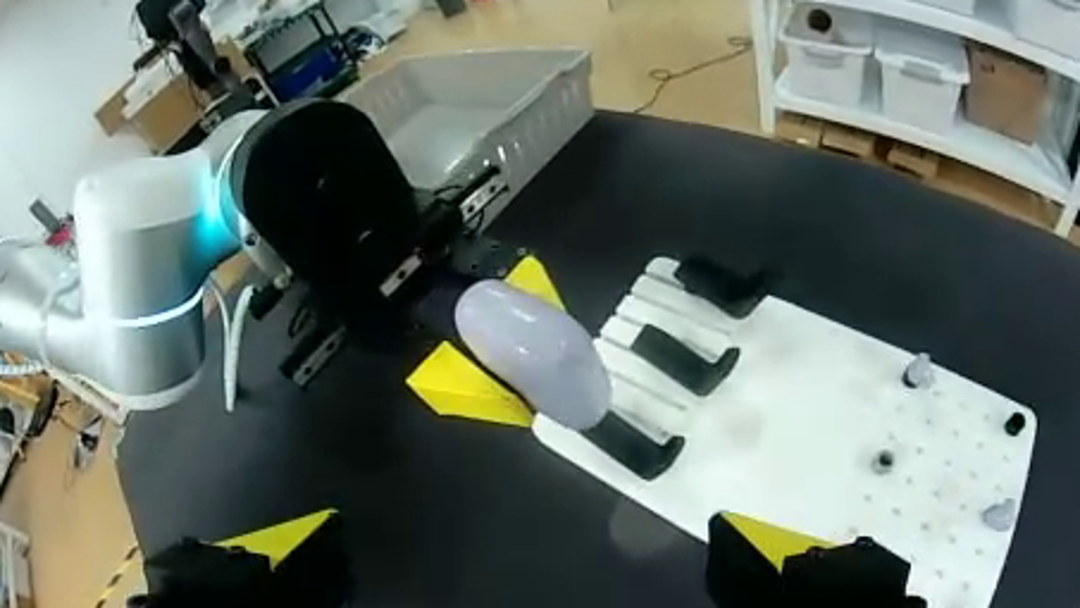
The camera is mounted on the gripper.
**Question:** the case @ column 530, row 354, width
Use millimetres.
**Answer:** 27 millimetres

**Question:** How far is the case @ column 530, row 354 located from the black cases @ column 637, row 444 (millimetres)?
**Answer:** 143 millimetres

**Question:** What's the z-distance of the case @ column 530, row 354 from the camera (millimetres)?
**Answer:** 140 millimetres

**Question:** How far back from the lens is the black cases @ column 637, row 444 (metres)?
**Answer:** 0.26 metres

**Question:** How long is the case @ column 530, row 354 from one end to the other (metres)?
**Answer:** 0.06 metres

